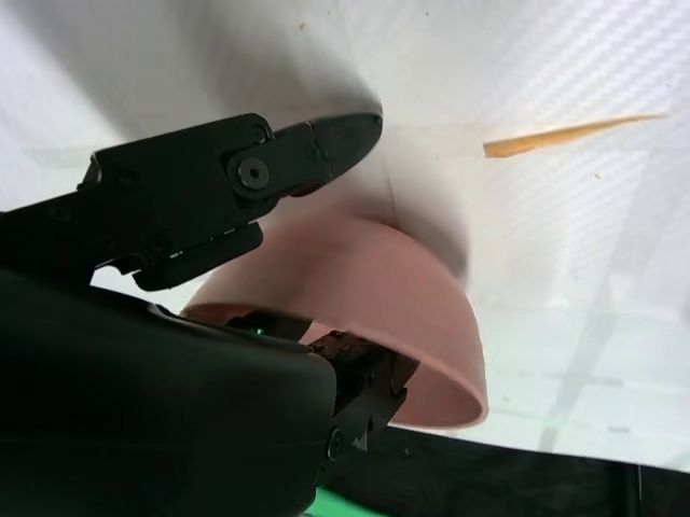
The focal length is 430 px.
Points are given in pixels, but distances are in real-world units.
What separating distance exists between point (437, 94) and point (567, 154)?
4.8 centimetres

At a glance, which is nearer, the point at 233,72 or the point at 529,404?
the point at 233,72

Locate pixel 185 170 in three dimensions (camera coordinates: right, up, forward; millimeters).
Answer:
(-31, 17, 80)

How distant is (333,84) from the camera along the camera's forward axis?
0.137 m

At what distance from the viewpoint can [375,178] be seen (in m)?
0.168

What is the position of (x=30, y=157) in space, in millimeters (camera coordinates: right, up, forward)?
(-161, 53, 214)

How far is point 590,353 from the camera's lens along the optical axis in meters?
0.246

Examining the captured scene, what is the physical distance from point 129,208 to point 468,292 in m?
0.182

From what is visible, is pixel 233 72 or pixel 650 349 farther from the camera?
pixel 650 349

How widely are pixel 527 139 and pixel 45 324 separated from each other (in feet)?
0.447

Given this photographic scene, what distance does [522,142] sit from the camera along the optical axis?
0.139 m

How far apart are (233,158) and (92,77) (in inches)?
4.49

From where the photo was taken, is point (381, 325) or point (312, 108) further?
point (312, 108)

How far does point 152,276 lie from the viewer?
0.085 metres

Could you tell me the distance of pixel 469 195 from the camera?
16.4 cm

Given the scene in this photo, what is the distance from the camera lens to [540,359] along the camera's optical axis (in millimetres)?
268

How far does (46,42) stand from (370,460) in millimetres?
681

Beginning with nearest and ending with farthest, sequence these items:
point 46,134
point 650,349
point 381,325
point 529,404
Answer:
point 381,325 < point 46,134 < point 650,349 < point 529,404

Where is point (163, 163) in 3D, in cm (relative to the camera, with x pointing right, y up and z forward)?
(-3.4, 1.8, 7.7)

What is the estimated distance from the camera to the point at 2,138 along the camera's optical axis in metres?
0.205

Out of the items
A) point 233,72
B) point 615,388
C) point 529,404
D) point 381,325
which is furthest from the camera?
point 529,404

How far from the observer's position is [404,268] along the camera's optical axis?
0.138 metres

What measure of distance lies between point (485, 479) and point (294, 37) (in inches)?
27.00
